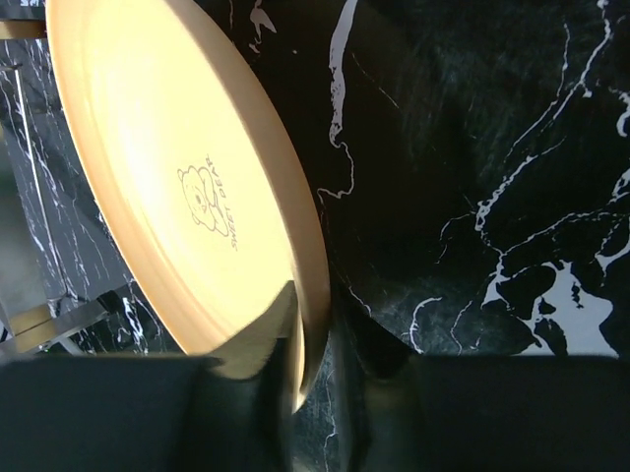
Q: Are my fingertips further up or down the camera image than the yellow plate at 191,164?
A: down
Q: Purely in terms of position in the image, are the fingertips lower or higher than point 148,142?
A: lower
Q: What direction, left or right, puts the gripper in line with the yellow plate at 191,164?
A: left
